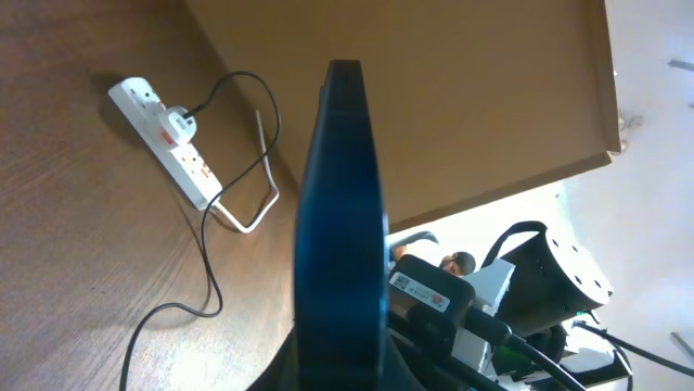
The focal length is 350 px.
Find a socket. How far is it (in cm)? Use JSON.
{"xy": [133, 96], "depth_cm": 46.8}
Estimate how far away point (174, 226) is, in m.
0.480
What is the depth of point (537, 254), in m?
0.235
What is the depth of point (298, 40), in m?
0.795
